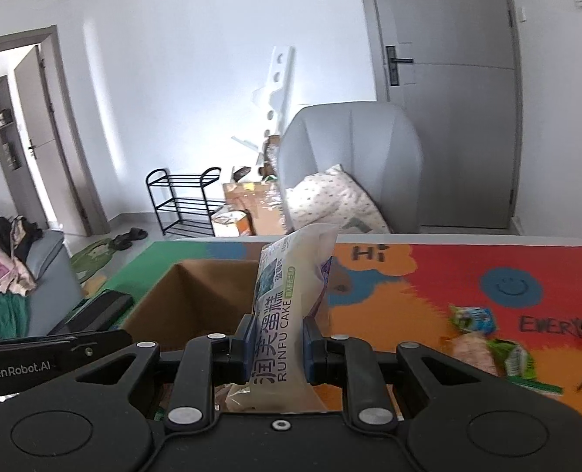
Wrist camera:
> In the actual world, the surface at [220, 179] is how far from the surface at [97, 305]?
around 1602 mm
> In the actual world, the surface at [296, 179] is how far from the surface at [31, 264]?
around 1408 mm
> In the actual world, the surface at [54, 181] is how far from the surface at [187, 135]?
around 1666 mm
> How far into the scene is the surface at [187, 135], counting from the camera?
around 2199 mm
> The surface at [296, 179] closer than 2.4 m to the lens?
yes
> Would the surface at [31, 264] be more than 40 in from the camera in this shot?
yes
